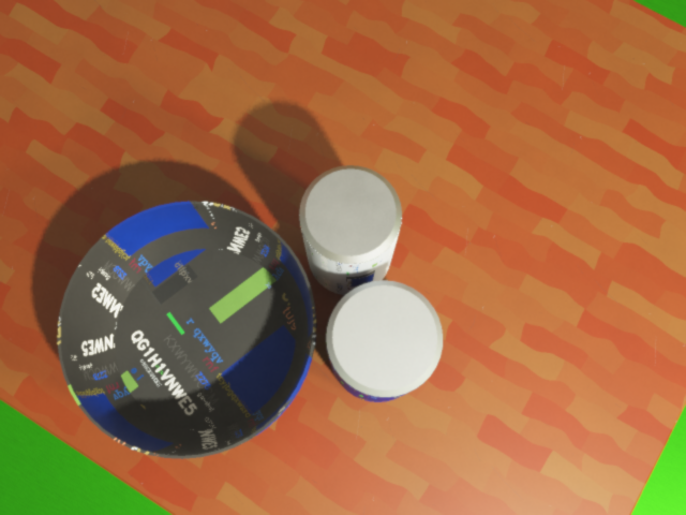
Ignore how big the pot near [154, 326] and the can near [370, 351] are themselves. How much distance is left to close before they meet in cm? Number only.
0.8
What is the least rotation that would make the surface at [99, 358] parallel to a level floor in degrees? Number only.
67
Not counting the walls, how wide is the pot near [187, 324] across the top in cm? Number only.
17.2
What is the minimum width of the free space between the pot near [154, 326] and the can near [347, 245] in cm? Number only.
0.8
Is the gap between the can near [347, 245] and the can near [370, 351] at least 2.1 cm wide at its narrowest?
No.
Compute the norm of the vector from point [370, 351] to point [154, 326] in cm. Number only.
19.4
